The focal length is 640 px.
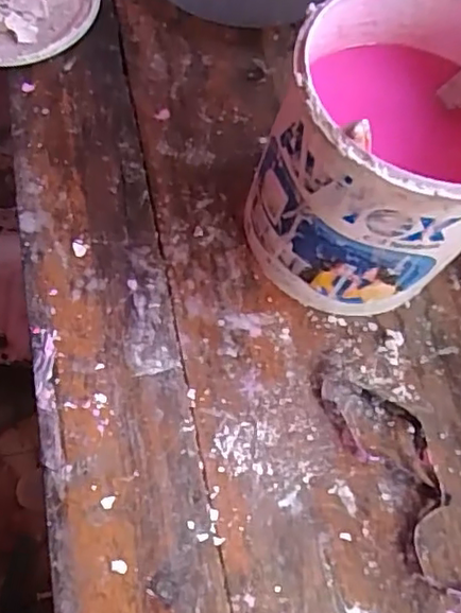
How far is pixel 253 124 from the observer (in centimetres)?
61.2

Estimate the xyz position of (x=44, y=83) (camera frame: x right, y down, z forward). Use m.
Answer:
(-0.178, -0.212, 0.586)

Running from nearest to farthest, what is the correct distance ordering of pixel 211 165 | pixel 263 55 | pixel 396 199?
pixel 396 199 → pixel 211 165 → pixel 263 55

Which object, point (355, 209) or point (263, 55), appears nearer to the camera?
point (355, 209)

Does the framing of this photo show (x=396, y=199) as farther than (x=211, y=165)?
No

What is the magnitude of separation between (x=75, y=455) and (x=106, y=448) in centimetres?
2.3

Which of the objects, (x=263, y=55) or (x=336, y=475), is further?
(x=263, y=55)

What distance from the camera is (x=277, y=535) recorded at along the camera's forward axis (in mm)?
463

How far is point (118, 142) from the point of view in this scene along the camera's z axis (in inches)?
22.55

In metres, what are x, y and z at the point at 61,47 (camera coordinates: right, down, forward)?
(-0.163, -0.247, 0.590)

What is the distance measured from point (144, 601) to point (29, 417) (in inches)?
29.41

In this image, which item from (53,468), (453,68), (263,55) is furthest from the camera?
(263,55)

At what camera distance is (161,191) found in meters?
0.563

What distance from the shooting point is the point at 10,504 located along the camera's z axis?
40.66 inches

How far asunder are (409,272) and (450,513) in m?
0.179

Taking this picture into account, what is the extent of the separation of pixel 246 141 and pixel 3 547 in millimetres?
777

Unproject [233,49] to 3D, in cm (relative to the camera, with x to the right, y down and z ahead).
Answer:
(0.0, -26.0, 65.1)

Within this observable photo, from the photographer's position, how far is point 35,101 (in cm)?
57.6

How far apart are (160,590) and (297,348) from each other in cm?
21.1

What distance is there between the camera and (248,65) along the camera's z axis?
64.4cm

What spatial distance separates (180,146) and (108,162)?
0.225 ft

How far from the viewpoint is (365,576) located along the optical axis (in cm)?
46.2

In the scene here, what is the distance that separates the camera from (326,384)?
0.514 meters
